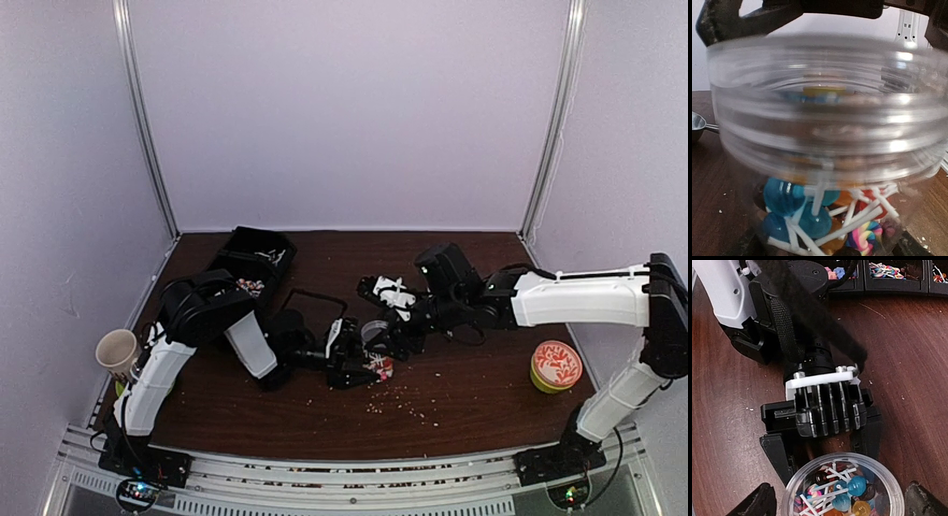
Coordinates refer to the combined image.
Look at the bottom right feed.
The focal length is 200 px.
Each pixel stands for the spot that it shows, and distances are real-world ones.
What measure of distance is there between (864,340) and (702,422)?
0.876ft

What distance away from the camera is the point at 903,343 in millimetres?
279

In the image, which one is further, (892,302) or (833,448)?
(892,302)

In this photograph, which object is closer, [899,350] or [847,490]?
[847,490]

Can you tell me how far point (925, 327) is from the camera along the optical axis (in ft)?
0.955

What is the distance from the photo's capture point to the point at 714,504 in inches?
7.82

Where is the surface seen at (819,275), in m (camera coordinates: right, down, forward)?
(-0.002, -0.095, 0.148)

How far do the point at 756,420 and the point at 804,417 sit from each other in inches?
6.84

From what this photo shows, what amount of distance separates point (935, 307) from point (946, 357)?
0.121m

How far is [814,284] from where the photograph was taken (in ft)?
0.468

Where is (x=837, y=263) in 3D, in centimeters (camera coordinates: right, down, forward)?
(3.3, -27.8, 37.9)

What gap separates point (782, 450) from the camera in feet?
0.502

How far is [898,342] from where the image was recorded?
0.280 m

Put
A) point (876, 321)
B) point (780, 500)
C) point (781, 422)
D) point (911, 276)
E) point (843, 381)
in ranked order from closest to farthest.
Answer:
point (843, 381) → point (781, 422) → point (780, 500) → point (876, 321) → point (911, 276)

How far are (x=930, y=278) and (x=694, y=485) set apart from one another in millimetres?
496

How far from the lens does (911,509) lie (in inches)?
3.07

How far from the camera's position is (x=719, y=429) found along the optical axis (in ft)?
0.792
